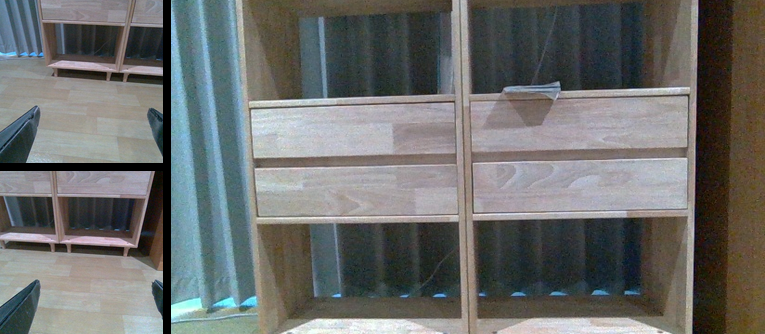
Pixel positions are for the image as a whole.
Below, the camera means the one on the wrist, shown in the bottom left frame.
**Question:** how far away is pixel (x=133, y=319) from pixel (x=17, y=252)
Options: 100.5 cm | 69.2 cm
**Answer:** 100.5 cm

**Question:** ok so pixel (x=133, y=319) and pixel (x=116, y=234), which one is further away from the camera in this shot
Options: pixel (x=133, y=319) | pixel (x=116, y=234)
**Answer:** pixel (x=116, y=234)

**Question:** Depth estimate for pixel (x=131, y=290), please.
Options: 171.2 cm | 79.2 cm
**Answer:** 79.2 cm

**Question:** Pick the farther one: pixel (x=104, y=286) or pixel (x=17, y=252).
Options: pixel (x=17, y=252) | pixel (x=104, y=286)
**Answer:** pixel (x=17, y=252)

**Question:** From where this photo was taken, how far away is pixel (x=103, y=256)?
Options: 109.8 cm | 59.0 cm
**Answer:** 109.8 cm

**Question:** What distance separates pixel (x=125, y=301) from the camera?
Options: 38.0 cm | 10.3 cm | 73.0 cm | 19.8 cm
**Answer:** 73.0 cm

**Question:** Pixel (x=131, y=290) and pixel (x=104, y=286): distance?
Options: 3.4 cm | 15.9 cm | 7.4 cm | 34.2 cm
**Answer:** 15.9 cm

